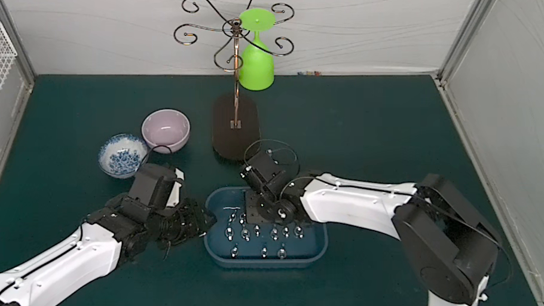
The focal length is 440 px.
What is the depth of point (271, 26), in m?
0.872
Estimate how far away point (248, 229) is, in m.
0.933
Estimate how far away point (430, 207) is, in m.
0.563
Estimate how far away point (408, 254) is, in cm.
52.2
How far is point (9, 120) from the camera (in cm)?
118.3
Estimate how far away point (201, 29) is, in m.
0.886
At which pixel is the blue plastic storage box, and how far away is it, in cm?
(234, 239), 91.2 cm
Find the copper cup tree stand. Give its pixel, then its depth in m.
(237, 115), 1.078 m
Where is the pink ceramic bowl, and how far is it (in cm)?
(164, 130), 107.0 cm
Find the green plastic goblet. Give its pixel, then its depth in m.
(256, 63), 0.947 m
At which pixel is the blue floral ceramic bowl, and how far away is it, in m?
(124, 155), 1.051 m
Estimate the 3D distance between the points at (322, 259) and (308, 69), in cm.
59.8
